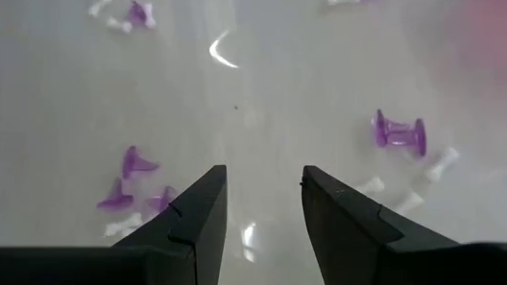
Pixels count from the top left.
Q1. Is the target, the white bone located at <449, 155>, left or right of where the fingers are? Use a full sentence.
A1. Measured against the claw, the white bone located at <449, 155> lies right.

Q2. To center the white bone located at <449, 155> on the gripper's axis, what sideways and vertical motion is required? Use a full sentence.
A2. The alignment correction needed for the white bone located at <449, 155> in the end effector's frame is 114 millimetres to the right and 24 millimetres down.

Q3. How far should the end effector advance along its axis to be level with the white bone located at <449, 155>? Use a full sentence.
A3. Moving straight along its axis, the tool tip reaches the level of the white bone located at <449, 155> after 74 millimetres.

